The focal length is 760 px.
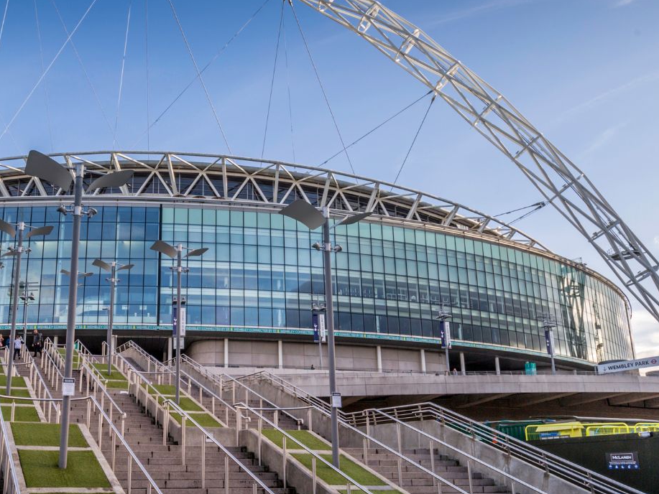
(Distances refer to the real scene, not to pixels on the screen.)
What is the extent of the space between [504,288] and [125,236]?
3628 centimetres

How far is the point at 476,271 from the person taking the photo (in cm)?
7374

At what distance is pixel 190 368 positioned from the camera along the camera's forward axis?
1355 inches

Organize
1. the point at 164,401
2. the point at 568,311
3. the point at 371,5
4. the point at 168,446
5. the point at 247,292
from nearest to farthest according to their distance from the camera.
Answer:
the point at 168,446 < the point at 164,401 < the point at 371,5 < the point at 247,292 < the point at 568,311

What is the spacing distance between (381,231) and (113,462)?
54953 millimetres

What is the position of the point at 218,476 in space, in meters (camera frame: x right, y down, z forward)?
(-2.45, 5.04, 16.64)

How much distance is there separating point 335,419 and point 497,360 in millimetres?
57860

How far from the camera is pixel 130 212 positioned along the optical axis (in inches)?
2480

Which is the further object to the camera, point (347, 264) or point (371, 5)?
point (347, 264)

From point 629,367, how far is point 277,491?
38.4 m

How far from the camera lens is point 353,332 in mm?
63612

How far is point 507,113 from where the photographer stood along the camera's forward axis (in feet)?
186

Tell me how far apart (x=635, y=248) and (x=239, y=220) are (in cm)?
3031

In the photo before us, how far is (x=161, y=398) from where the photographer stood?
22.5 meters

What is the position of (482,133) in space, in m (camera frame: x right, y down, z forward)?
(11.05, -8.38, 58.04)

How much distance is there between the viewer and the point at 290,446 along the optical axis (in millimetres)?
19130

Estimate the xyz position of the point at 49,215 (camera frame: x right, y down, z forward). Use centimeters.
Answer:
(-2441, -277, 6364)

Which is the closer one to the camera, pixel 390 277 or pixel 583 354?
pixel 390 277

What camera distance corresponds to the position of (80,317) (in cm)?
6027

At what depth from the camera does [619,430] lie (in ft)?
83.4

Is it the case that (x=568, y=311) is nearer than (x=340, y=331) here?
No

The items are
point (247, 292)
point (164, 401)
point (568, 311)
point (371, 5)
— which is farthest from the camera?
point (568, 311)

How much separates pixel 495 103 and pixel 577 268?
34.1m
